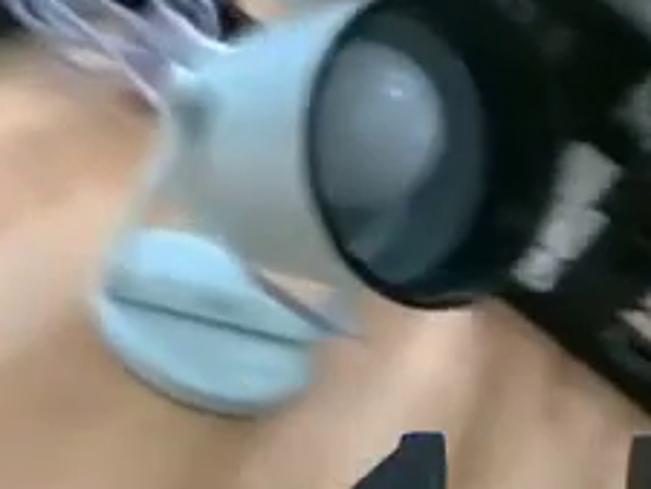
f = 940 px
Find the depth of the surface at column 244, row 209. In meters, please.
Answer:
0.324 m
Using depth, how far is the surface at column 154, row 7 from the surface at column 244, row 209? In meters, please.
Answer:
0.222 m
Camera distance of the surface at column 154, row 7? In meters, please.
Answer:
0.508 m
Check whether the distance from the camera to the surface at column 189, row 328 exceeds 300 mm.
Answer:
yes
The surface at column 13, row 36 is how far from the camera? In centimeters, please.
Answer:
49.1 cm
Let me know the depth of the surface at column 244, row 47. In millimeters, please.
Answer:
337 mm
